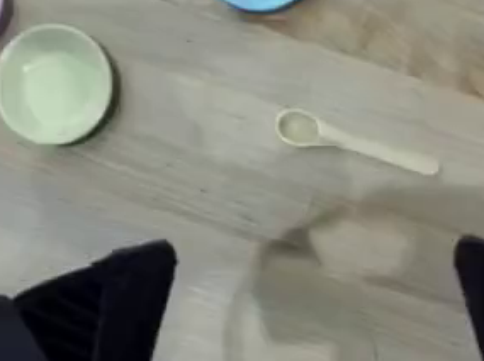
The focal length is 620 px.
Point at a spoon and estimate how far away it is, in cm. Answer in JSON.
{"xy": [352, 143], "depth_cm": 40.7}
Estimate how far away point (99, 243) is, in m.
0.416
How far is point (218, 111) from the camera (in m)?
0.413
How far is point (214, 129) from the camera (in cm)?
41.3
